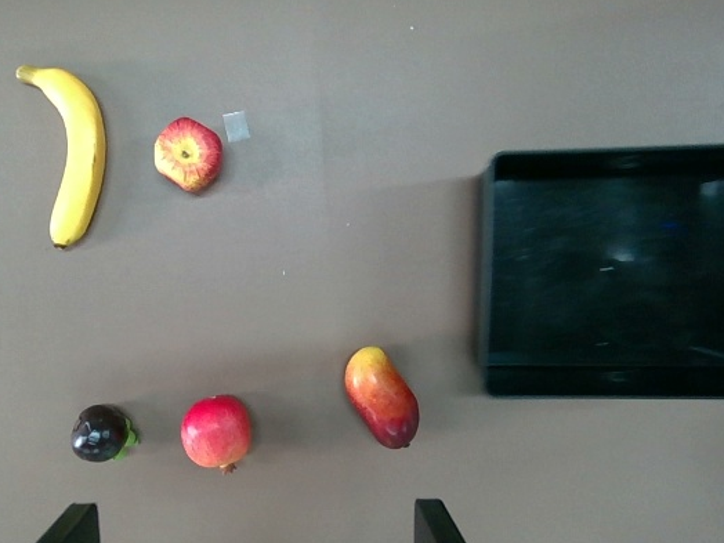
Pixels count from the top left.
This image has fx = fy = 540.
Give me the depth of the apple. Answer: 53.3 centimetres
Estimate the real-world distance between the small white scrap at pixel [235, 126] and the apple at pixel [189, 155]. Answer: 7.7 centimetres
Give me the width of the apple, please. Answer: 6.8 centimetres
